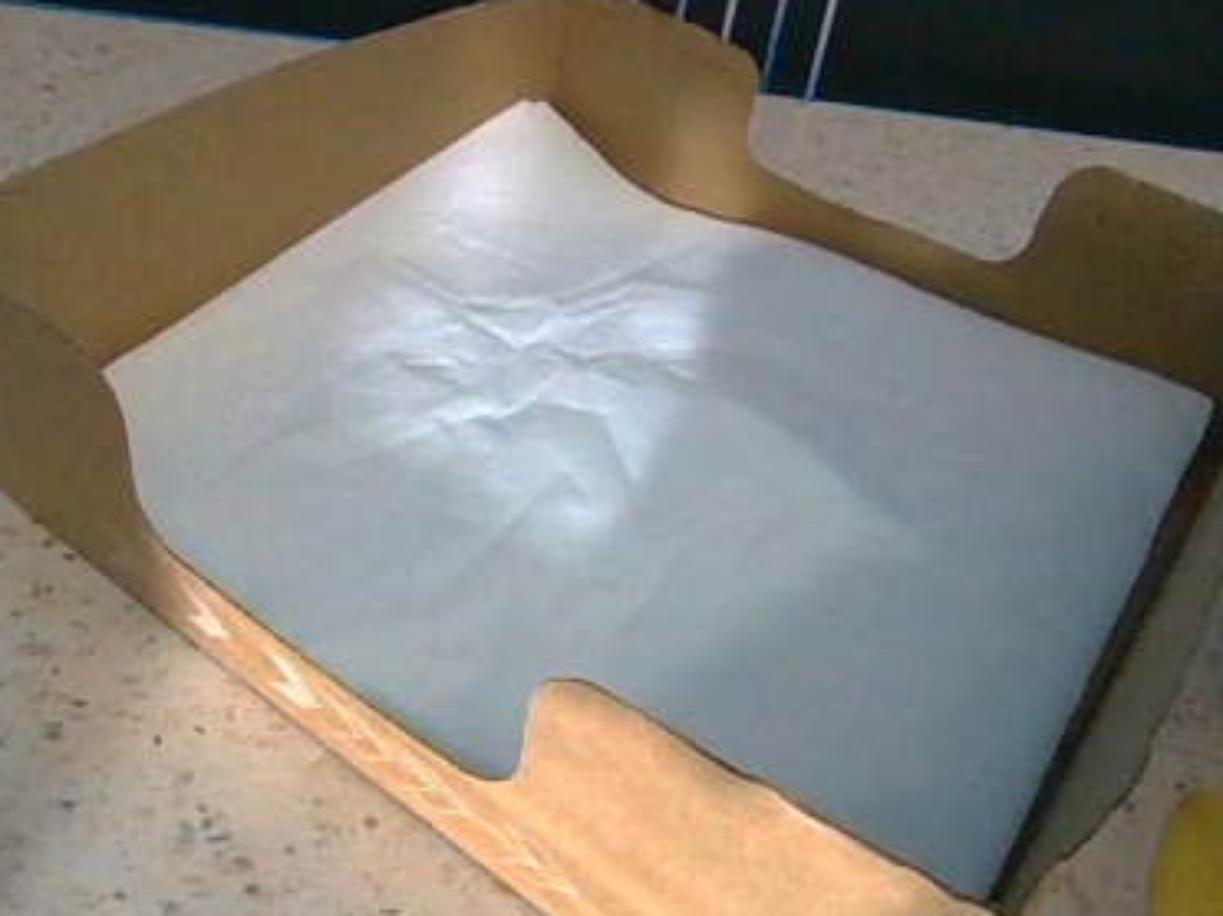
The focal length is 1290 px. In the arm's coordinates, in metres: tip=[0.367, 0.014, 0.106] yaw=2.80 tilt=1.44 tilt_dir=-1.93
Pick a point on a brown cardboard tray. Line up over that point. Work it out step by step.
Brown cardboard tray: pixel (651, 558)
Spot straight below the gripper: below the picture
Offset right in the picture ≈ 0.038 m
Offset up in the picture ≈ 0.126 m
Picture right, in the arm's axes = (cos(yaw), sin(yaw)) = (cos(2.80), sin(2.80)) = (-0.942, 0.335)
Picture up, in the arm's axes = (-sin(yaw), cos(yaw)) = (-0.335, -0.942)
Move = offset right × picture right + offset up × picture up = 0.038 × (-0.942, 0.335) + 0.126 × (-0.335, -0.942) = (-0.078, -0.106) m
Target = tip + move = (0.367, 0.014) + (-0.078, -0.106) = (0.289, -0.092) m
Length of the move = √((-0.078)² + (-0.106)²) = 0.132 m
Lined up already (within 0.02 m)? 0.132 ≥ 0.02, so no
